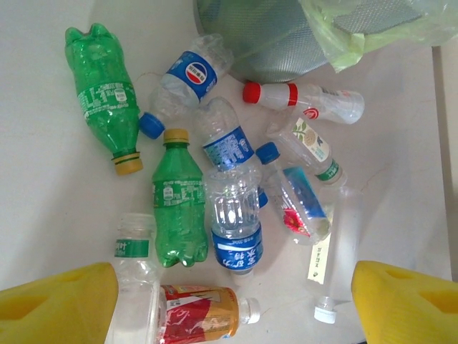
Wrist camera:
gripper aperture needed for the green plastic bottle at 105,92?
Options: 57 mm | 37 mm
57 mm
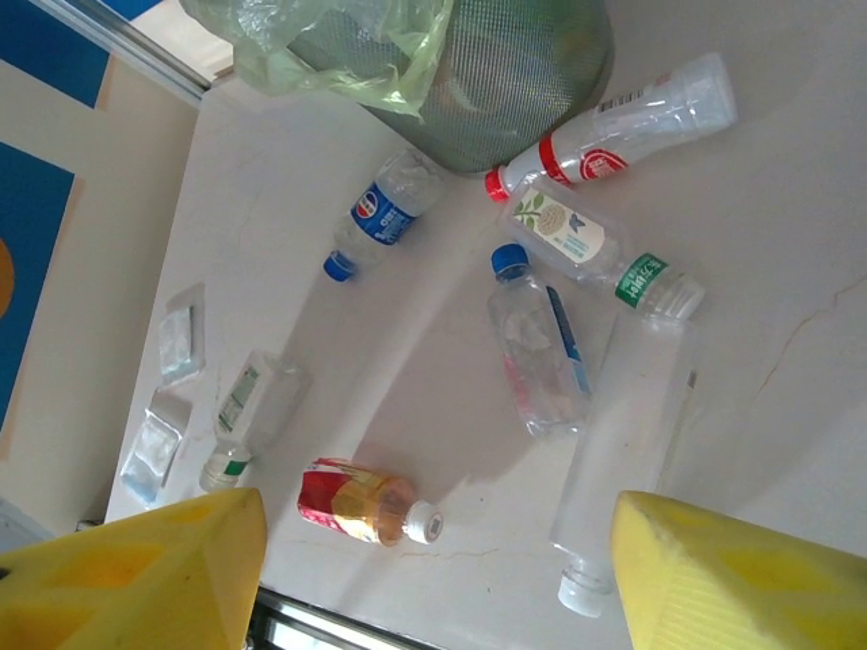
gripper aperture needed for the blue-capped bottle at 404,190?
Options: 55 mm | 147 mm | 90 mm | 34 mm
55 mm
